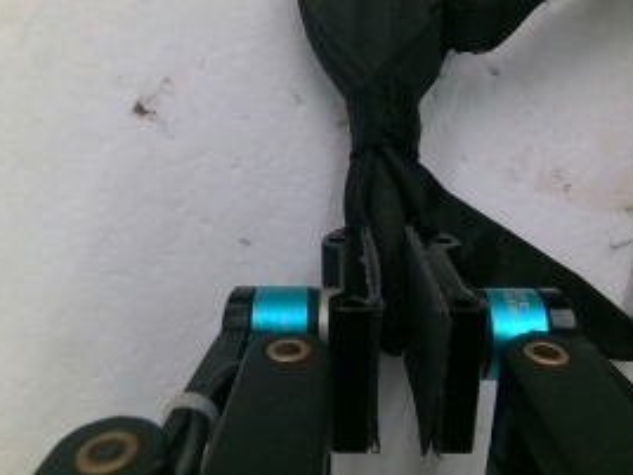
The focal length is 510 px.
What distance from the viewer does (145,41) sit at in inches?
5.26

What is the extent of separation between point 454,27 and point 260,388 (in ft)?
0.264

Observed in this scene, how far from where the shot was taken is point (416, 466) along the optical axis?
105 millimetres

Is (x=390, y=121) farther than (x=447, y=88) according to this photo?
No

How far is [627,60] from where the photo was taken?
12.5 cm

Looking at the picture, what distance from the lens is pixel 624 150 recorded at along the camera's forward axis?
120 mm

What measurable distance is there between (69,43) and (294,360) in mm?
113

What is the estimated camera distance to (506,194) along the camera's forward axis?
0.388 feet

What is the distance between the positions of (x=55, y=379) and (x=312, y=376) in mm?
78

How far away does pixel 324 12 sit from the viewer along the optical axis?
0.103 m

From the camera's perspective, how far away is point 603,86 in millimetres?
124

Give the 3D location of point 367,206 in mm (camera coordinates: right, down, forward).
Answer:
(9, -6, 93)

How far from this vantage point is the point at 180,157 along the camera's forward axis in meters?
0.125

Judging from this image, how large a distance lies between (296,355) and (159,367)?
0.058 metres

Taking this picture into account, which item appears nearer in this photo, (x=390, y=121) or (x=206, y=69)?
(x=390, y=121)

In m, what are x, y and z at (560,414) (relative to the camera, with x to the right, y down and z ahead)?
(0.026, 0.019, 0.054)

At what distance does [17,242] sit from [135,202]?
29 mm

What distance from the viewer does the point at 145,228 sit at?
121mm

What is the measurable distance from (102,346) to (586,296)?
0.102m

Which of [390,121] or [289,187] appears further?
[289,187]

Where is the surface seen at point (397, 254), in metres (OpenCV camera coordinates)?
(0.014, 0.003, 0.087)
